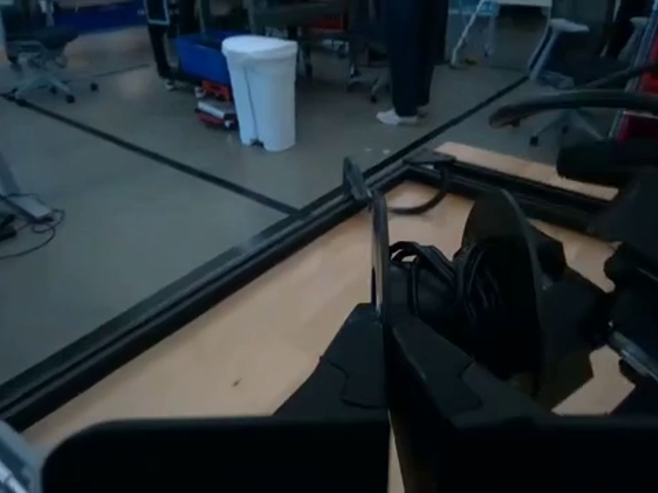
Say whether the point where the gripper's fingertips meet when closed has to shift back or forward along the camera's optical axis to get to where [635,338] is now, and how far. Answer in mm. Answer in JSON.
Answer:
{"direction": "forward", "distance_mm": 73}

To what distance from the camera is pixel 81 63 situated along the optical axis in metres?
4.581

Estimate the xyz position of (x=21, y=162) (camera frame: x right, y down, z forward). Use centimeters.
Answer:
(-187.6, -51.4, 276.4)

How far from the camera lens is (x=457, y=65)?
4690 mm

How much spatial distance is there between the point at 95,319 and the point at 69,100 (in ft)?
9.890

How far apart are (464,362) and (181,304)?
0.382 metres

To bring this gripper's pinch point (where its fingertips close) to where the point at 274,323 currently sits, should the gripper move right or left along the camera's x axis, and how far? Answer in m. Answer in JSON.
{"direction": "left", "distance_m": 0.065}

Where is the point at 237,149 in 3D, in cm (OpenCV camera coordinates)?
(-58.5, -62.2, 289.1)

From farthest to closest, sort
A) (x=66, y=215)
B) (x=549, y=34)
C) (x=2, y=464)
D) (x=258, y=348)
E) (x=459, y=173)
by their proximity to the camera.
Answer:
(x=549, y=34), (x=66, y=215), (x=459, y=173), (x=258, y=348), (x=2, y=464)

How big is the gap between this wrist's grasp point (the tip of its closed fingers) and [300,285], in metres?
0.360

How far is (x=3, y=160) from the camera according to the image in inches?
89.72

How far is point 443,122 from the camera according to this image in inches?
127.25

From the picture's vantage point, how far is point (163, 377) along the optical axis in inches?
14.58

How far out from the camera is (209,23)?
3426 mm

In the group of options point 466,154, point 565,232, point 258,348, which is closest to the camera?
point 258,348

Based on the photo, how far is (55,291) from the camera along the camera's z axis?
1724 mm

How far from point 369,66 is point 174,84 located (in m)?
1.821

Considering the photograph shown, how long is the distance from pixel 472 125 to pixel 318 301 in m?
3.012

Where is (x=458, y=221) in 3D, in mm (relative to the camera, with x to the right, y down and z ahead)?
(168, -33, 568)

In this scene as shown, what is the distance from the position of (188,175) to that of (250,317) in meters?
2.303

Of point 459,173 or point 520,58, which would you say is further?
point 520,58

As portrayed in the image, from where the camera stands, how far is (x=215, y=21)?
11.318 ft

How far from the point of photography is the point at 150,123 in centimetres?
331.7

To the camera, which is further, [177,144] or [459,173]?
[177,144]

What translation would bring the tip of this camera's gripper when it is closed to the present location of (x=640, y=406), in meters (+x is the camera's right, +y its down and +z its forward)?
(0.106, 0.042, 0.055)

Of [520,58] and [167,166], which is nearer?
[167,166]

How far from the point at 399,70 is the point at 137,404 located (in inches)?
128.65
